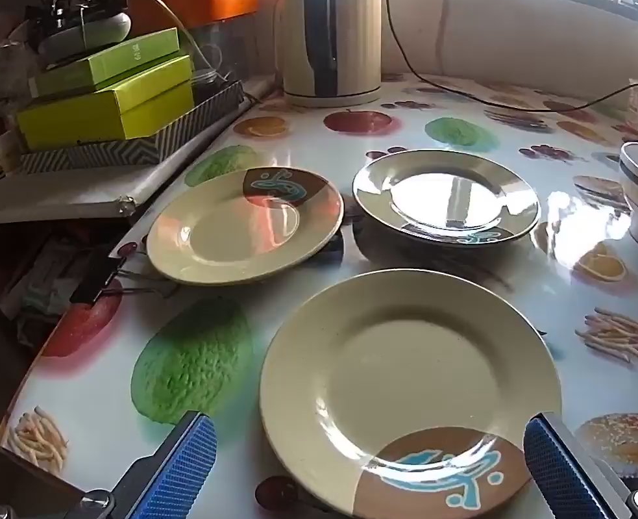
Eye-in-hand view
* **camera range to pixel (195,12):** 0.513 metres
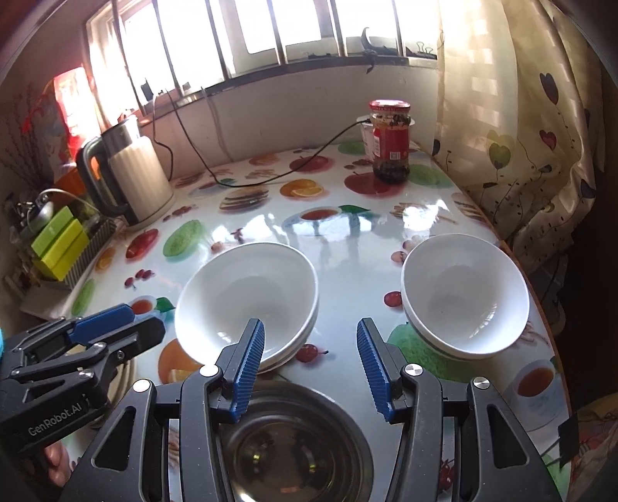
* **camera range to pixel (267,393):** 0.145 metres
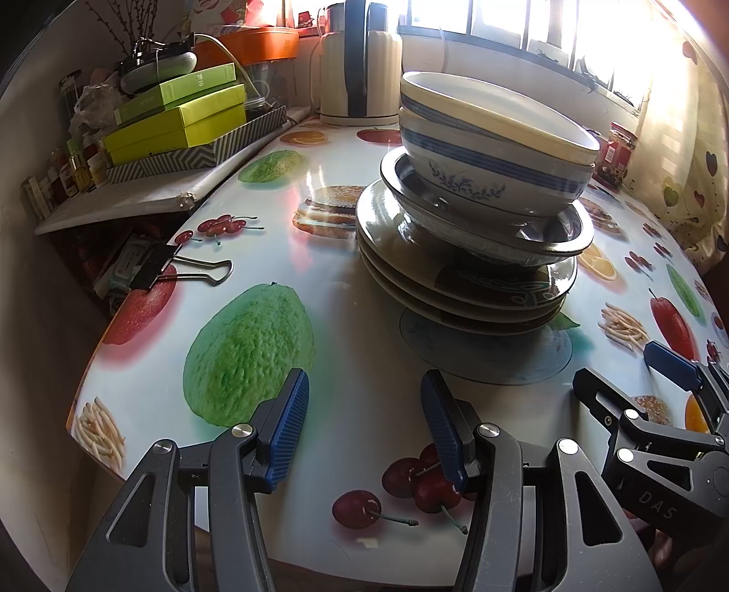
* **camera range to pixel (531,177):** 0.087 metres
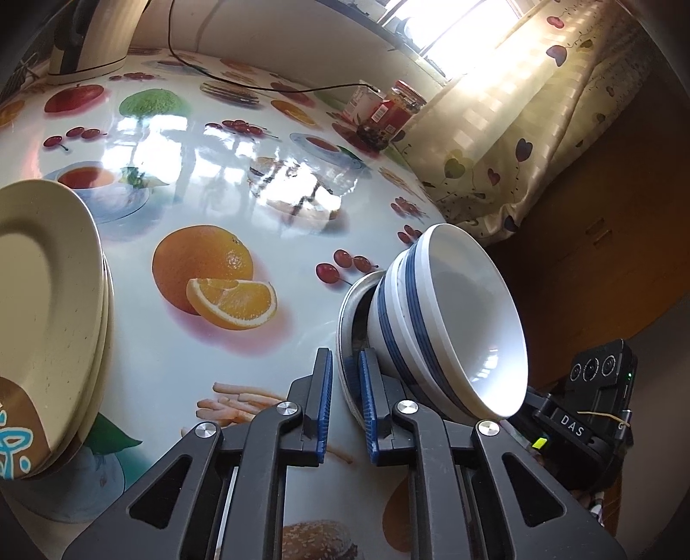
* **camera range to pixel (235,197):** 0.183 metres
